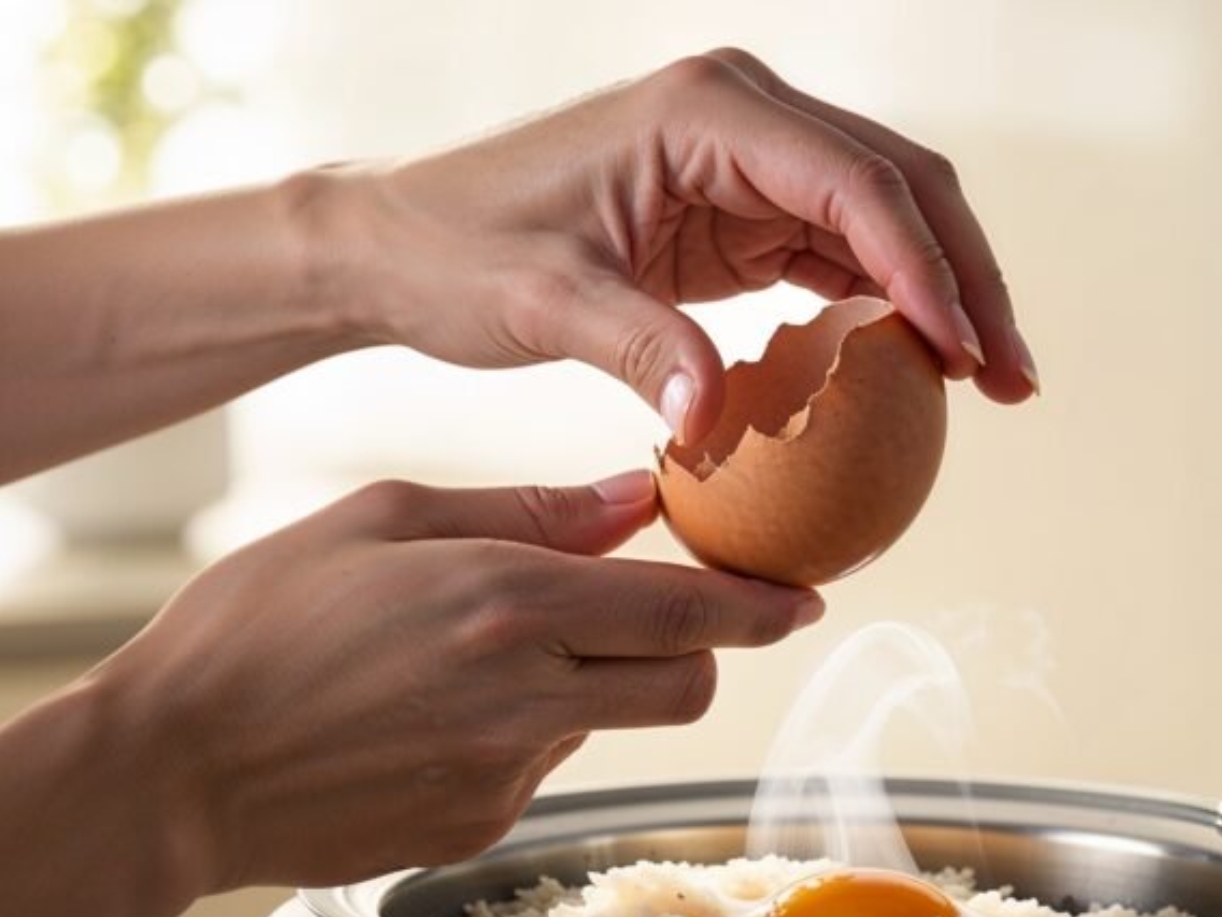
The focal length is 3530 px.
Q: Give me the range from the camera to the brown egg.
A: 749 millimeters
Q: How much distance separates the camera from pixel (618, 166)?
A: 786 millimeters
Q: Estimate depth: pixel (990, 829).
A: 857 millimeters
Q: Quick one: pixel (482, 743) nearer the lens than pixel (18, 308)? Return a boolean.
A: true
